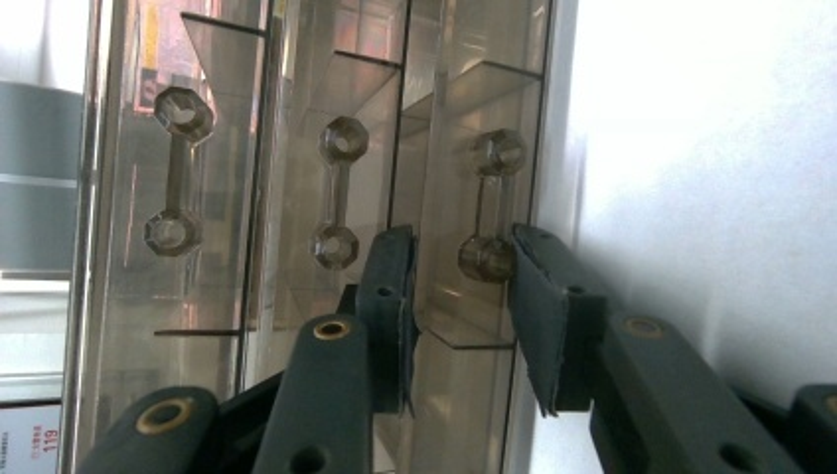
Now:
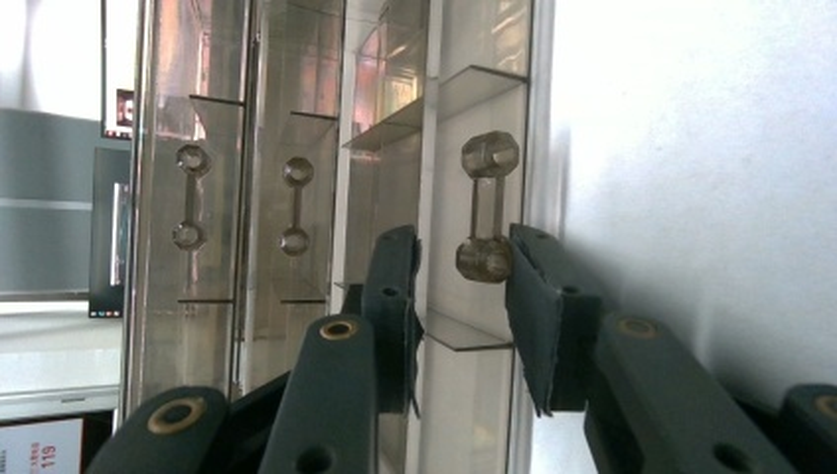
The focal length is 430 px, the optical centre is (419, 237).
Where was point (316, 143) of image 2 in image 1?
[371, 98]
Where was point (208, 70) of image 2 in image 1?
out of view
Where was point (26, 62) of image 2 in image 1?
[45, 39]
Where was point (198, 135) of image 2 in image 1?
[194, 75]
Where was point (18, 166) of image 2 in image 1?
[29, 143]
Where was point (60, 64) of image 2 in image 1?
[74, 40]
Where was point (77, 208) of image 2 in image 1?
hidden
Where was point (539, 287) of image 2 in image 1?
on the gripper
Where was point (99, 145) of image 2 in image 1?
hidden
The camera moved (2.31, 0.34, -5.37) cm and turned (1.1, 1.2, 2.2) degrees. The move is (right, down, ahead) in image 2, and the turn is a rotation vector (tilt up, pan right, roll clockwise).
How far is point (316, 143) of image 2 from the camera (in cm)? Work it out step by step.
In image 1: (371, 98)
Lens distortion: small
Without the rotation = (371, 98) rotated by (-1.1, -1.2, -2.2) degrees = (357, 109)
Parallax in x = 357 − 316 = 41 px
Pixels from centre = 357 − 419 = -62 px
Depth = (focal length × move right − pixels from centre × move ahead) ÷ parallax = (430 × 2.31 − (-62) × (-5.37)) ÷ 41 = (993.3 − 332.94) ÷ 41 = 660.36 ÷ 41 = 16.1 cm
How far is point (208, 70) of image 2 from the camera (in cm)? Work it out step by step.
In image 1: out of view, so can't triangulate
Estimated depth ≈ 14.9 cm
